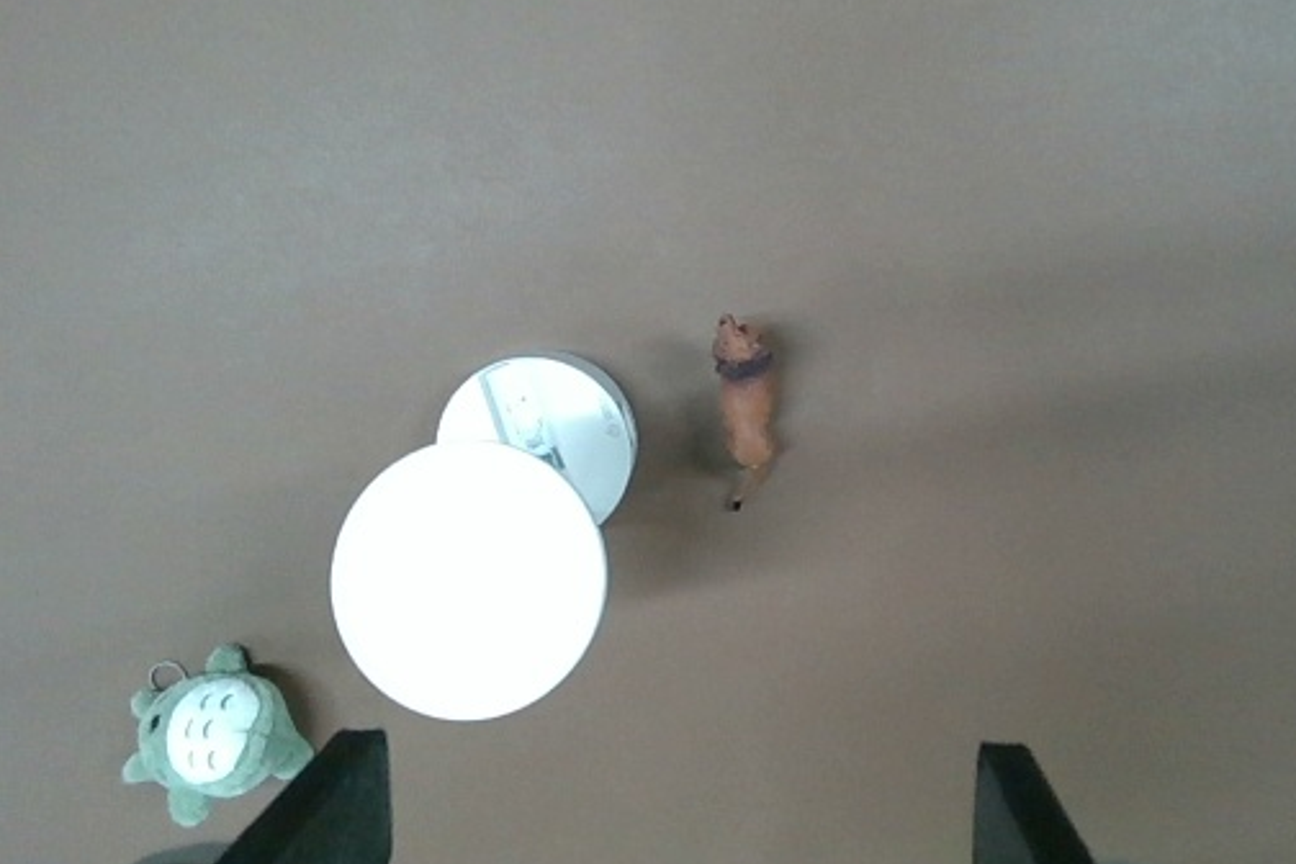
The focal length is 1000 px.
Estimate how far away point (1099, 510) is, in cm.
64.6
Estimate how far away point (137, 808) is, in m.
0.679
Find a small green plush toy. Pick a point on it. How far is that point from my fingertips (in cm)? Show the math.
Where the fingertips would meet: pixel (683, 799), depth: about 16.4 cm
Small green plush toy: pixel (214, 731), depth: about 60.3 cm
Ahead = object depth - fingertip depth = 60.3 - 16.4 = 43.9 cm
Right of the fingertips: about -31.3 cm
Down from the fingertips: about 12.6 cm
Total distance = sqrt(ahead^2 + right^2 + down^2) = sqrt(43.9^2 + (-31.3)^2 + 12.6^2) = 55.4 cm
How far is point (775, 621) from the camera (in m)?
0.659
